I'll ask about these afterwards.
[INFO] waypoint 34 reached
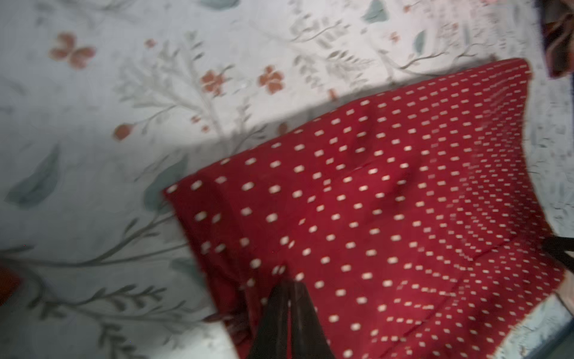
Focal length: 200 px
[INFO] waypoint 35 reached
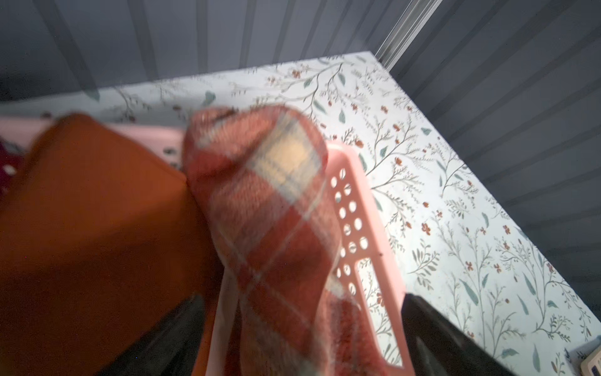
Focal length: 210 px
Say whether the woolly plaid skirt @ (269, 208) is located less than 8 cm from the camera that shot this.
no
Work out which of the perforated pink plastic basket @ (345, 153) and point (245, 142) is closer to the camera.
point (245, 142)
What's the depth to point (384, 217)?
27.9 cm
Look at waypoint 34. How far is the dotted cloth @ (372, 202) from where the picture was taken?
14.6 cm
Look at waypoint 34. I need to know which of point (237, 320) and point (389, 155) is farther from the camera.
point (389, 155)
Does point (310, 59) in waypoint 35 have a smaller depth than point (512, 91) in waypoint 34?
no
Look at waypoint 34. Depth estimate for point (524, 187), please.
24.5 cm
